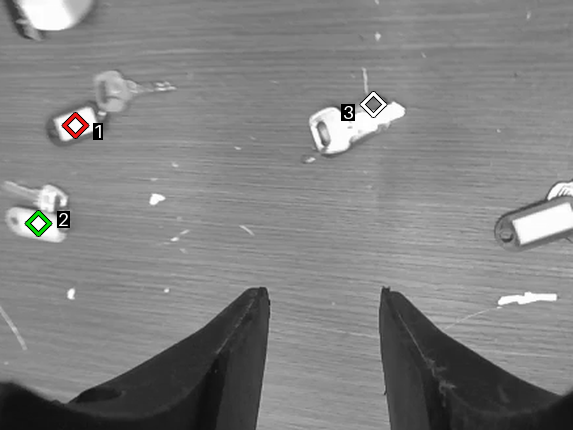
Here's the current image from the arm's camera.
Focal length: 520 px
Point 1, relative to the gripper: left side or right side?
I'm going with left.
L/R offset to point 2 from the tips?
Close to 19.8 centimetres to the left.
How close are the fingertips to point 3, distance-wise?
Point 3 is 16.1 centimetres away.
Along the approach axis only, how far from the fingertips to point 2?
About 15.1 centimetres.
